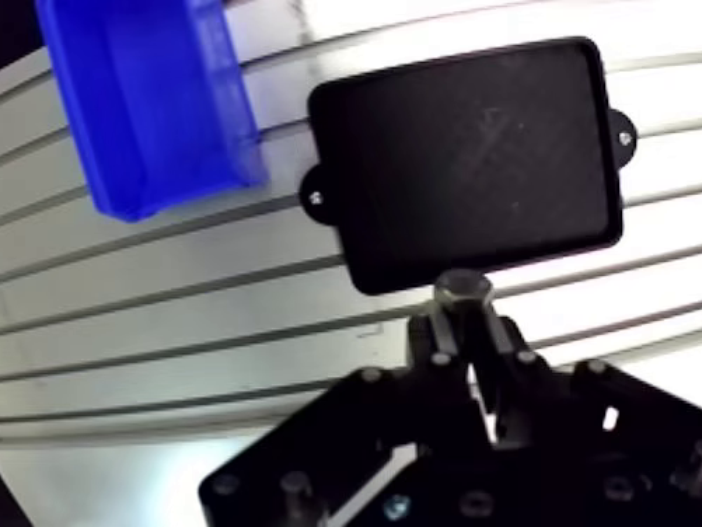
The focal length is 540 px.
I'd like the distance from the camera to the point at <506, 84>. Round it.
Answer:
approx. 34 cm
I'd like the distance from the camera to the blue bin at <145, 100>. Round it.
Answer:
approx. 36 cm
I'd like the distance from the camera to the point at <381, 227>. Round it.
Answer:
approx. 37 cm
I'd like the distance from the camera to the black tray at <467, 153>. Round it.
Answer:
approx. 35 cm
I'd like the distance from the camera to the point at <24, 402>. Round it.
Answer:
approx. 47 cm
